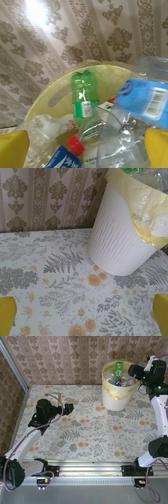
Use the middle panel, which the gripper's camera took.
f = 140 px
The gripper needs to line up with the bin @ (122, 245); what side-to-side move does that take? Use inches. 4.5 inches right
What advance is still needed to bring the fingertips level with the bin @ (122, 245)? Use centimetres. 29.2 centimetres
